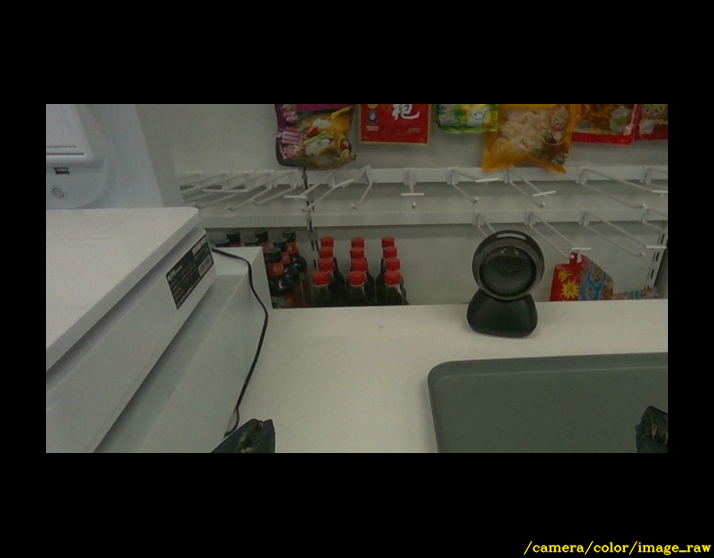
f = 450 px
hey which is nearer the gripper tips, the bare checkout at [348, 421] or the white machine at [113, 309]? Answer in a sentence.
The white machine is nearest.
